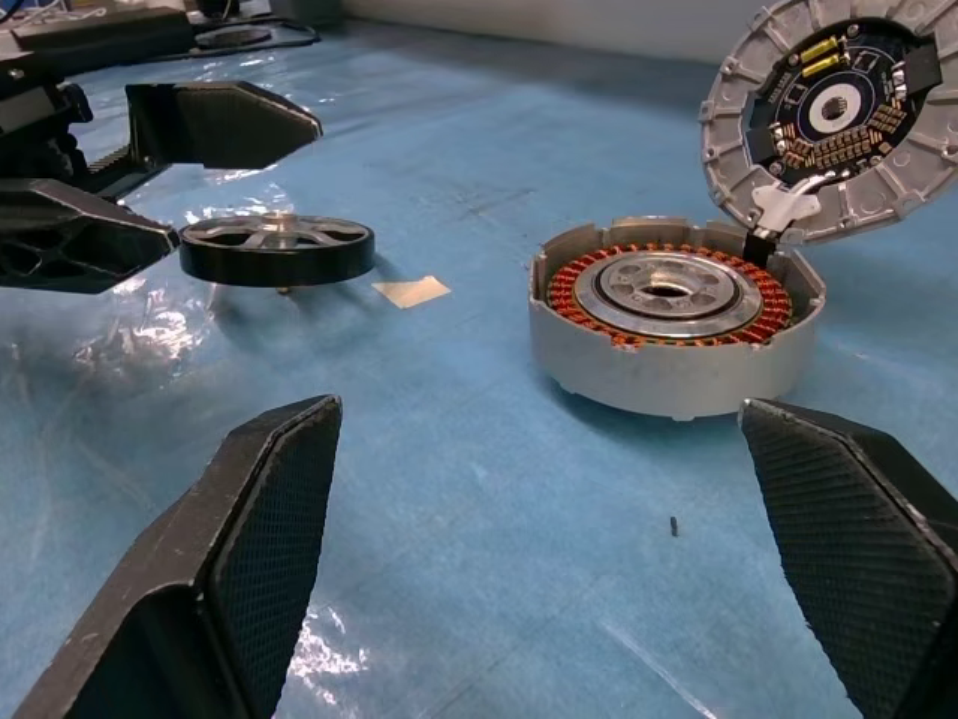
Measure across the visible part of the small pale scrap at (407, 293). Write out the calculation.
Actual span ≈ 2.8 cm
Opposite edges: (385, 296), (447, 288)
Span in pixels = √((447 - 385)² + (296 - 288)²) = 63 px
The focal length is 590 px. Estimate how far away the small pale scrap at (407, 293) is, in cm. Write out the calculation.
Distance = focal length · actual span / span in pixels = 590 · 2.8 / 63 = 26.2 cm
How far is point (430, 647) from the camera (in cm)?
13.5
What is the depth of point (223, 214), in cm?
34.9
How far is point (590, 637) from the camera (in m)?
0.13
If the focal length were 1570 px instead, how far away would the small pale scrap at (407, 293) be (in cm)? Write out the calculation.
Distance = focal length · actual span / span in pixels = 1570 · 2.8 / 63 = 69.8 cm
